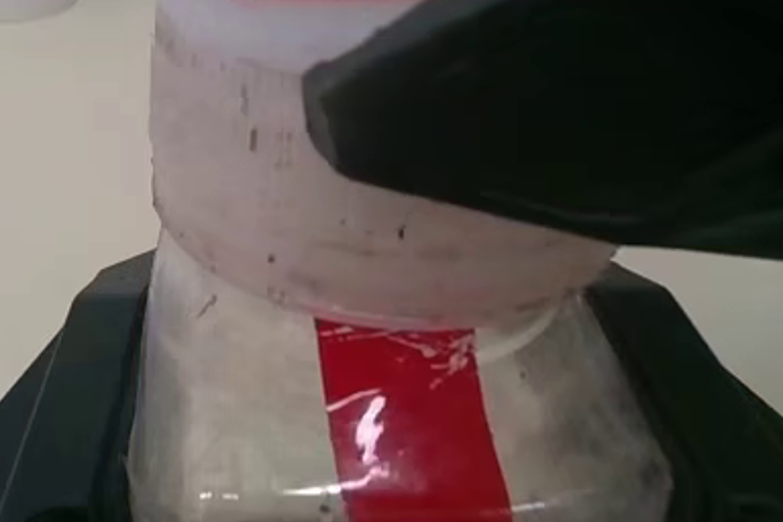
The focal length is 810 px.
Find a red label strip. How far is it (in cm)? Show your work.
Pixel: (421, 480)
Edge pixels: (347, 508), (505, 492)
Size in pixels = sqrt((505 - 347)^2 + (508 - 492)^2) = 159 px
Real size ≈ 1.1 cm
Depth = focal length * real size / size in pixels = 810 * 1.1 / 159 = 5.6 cm
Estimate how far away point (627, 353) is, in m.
0.067
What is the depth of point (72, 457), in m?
0.060
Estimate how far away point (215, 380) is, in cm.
6.2
